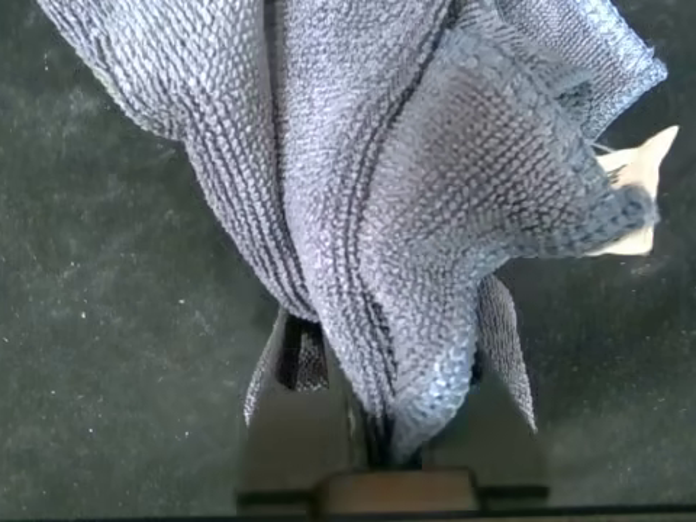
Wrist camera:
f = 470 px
Could you estimate how far the spot at (171, 328) is from the camera?
A) 132 millimetres B) 66 millimetres
Answer: A) 132 millimetres
How far from the camera would you say the spot at (241, 360) is?
A) 137 millimetres B) 77 millimetres
Answer: A) 137 millimetres
Is the spot at (627, 36) set back farther from the camera than the spot at (674, 305)?
A) Yes B) No
Answer: B) No
